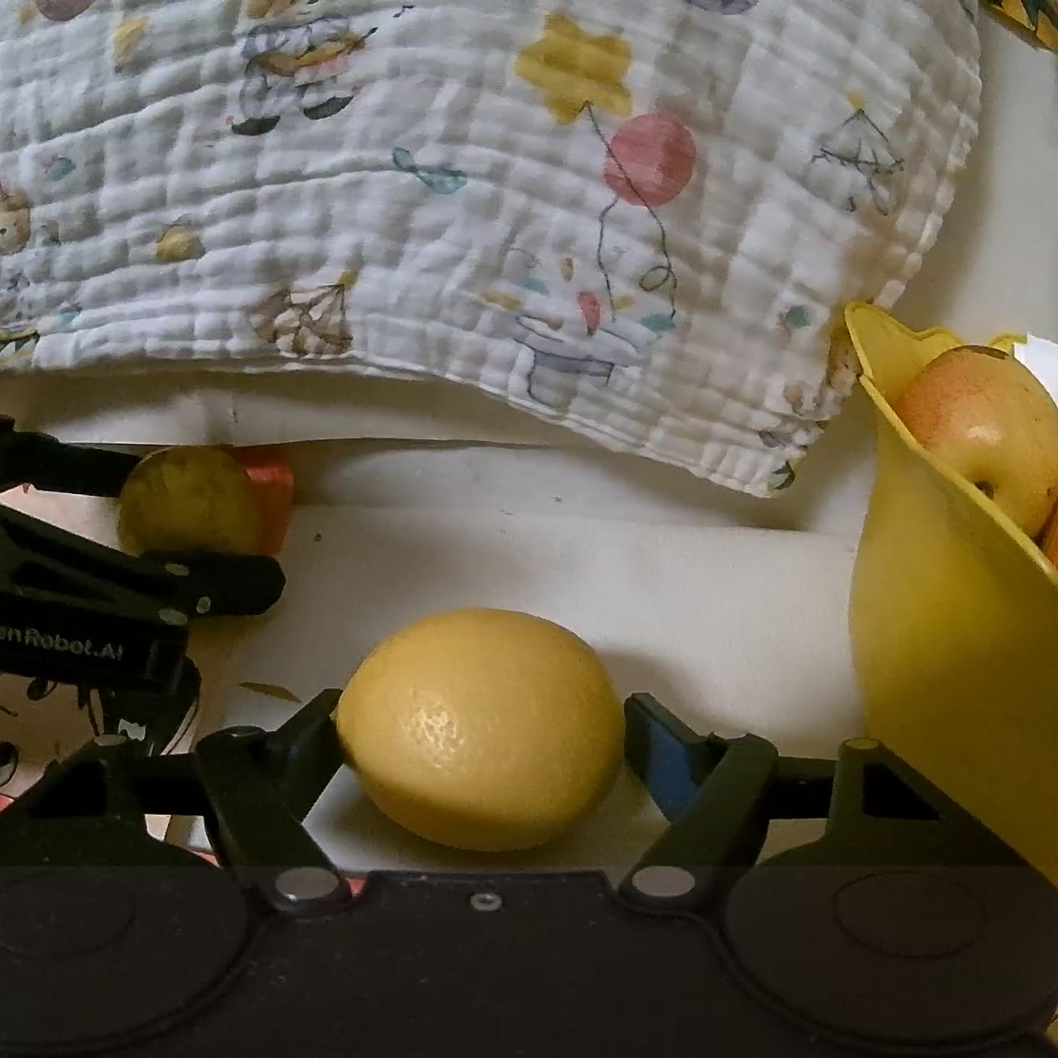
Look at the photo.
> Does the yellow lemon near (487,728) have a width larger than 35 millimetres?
yes
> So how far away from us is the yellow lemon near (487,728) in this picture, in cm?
That's 10.3 centimetres.
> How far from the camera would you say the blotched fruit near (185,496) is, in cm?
Looks like 17.0 centimetres.
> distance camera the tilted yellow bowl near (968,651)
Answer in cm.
Roughly 9.2 centimetres from the viewpoint.
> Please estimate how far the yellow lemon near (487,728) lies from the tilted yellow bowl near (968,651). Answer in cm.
Looks like 9.7 centimetres.
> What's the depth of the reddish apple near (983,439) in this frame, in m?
It's 0.107 metres away.
